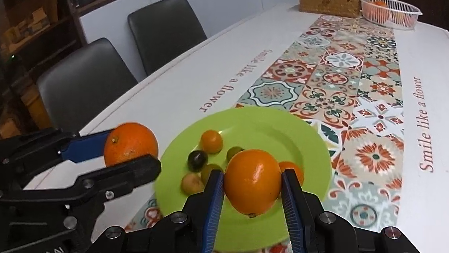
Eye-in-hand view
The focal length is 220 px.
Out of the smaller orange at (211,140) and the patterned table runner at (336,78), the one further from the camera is the patterned table runner.
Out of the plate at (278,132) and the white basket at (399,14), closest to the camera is the plate.
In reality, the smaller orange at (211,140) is 31 millimetres wide.
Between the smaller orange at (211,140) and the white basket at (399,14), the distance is 771 millimetres.
